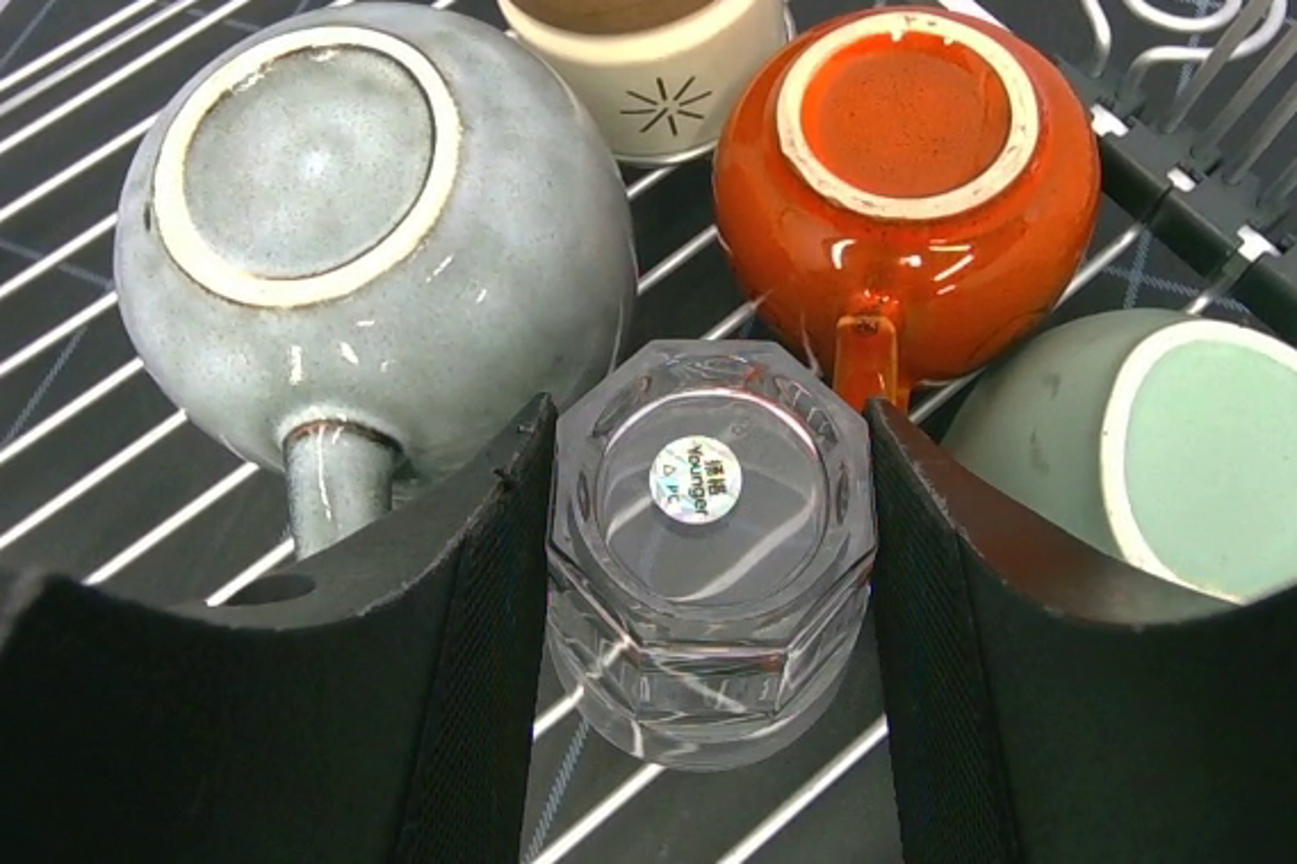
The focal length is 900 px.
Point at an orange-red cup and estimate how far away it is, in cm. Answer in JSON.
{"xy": [908, 156], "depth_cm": 17.2}
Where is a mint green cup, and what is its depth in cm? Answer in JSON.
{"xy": [1188, 443], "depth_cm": 14.2}
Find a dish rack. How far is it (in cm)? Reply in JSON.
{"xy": [119, 452], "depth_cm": 27.0}
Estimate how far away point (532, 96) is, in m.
0.162
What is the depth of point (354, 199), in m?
0.147
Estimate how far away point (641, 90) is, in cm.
21.6
